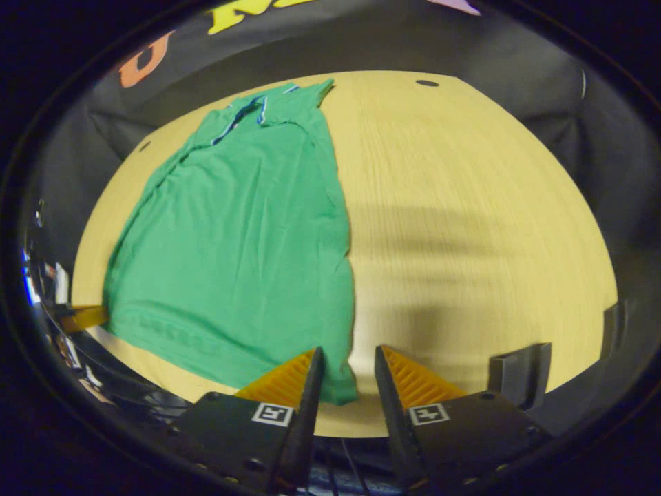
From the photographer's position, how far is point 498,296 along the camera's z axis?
0.411 ft

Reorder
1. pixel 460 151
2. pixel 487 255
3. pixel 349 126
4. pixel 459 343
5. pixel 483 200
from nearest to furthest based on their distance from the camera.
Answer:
pixel 459 343 → pixel 487 255 → pixel 483 200 → pixel 460 151 → pixel 349 126

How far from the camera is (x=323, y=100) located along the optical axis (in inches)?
12.17

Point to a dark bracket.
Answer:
(520, 372)

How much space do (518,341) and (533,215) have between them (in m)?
0.140

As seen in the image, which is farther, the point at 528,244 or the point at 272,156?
the point at 272,156

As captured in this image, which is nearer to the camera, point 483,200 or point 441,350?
point 441,350

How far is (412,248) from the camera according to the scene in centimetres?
15.6

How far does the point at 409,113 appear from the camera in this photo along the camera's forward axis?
253 millimetres

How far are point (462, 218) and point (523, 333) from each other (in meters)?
0.120

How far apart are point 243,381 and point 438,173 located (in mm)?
264

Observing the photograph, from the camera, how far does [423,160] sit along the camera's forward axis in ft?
0.650

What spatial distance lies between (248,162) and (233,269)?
0.500ft

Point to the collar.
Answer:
(250, 109)

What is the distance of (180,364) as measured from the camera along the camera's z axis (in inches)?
5.22

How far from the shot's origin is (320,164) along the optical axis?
21.1 cm

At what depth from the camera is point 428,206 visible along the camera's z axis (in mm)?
171

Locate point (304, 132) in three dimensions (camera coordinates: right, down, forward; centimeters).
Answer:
(-3.6, -16.8, 24.8)

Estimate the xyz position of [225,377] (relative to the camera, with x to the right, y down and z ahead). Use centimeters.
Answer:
(-8.2, 10.8, 12.5)
